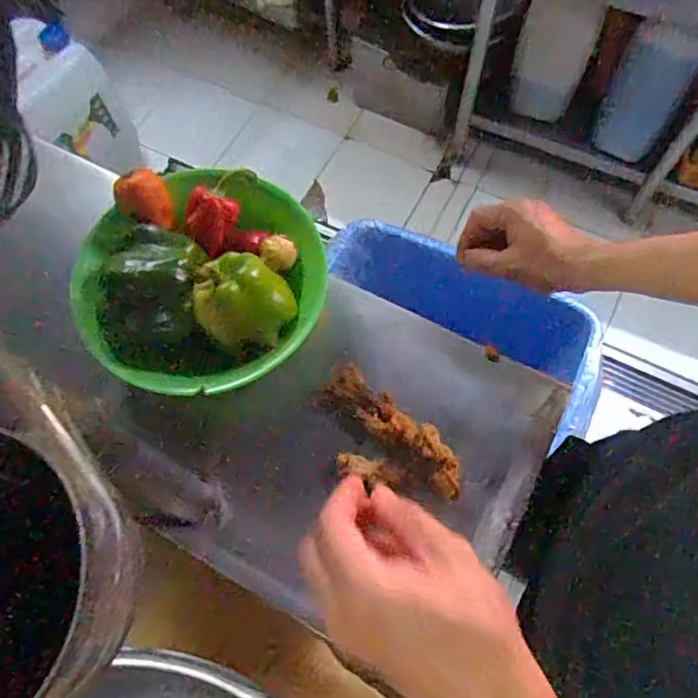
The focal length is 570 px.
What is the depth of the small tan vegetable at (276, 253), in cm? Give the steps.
Endpoints: (278, 234), (278, 272)
Physical size ≈ 3.4 cm
Size in pixels = 272 − 234 = 38 px
Distance from the camera = focal length × physical size / size in pixels = 570 × 3.4 / 38 = 51.0 cm
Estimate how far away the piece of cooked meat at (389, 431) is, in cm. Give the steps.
Endpoints: (320, 392), (458, 497)
Physical size ≈ 15.7 cm
Size in pixels = √((458 − 320)² + (497 − 392)²) = 173 px
Distance from the camera = focal length × physical size / size in pixels = 570 × 15.7 / 173 = 51.7 cm
